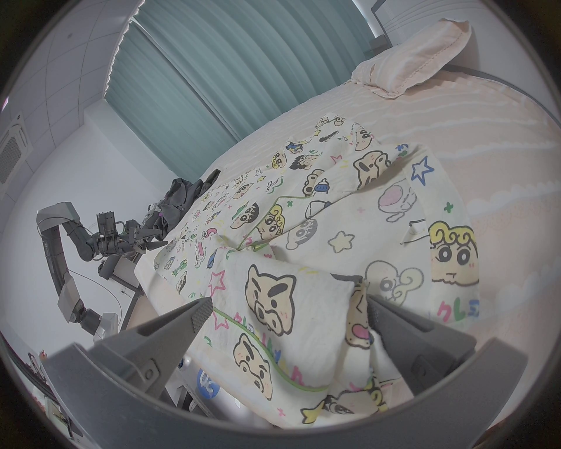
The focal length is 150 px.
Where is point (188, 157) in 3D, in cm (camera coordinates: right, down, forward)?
(-140.7, -103.9, 198.2)

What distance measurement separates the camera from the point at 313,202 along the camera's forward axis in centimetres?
16.9

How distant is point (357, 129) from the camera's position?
18.6cm

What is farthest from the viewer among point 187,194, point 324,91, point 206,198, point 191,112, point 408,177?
point 191,112

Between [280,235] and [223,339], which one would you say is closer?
[223,339]

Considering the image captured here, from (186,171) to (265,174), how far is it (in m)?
2.57

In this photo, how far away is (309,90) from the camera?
1.10m

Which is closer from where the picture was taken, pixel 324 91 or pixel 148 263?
pixel 148 263

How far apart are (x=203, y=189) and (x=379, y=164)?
2.401 ft

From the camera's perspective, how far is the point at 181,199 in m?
0.68

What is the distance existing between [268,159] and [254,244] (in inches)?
11.46

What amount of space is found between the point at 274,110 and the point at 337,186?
1615 mm

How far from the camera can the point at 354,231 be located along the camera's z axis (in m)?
0.12

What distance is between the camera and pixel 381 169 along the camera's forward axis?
0.12 metres

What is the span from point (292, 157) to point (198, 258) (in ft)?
0.84

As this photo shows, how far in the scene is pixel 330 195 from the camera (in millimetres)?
160

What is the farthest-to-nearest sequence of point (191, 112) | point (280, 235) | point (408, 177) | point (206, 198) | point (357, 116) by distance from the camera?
point (191, 112), point (206, 198), point (357, 116), point (280, 235), point (408, 177)

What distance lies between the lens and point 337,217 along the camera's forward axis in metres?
0.14

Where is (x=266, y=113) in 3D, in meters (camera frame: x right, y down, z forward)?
(-0.138, -1.157, 1.353)

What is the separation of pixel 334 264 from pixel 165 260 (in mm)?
474

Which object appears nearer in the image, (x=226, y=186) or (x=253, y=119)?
(x=226, y=186)

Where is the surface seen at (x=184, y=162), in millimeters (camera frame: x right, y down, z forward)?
(-1544, -1012, 2078)

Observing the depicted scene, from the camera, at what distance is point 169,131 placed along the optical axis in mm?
1648
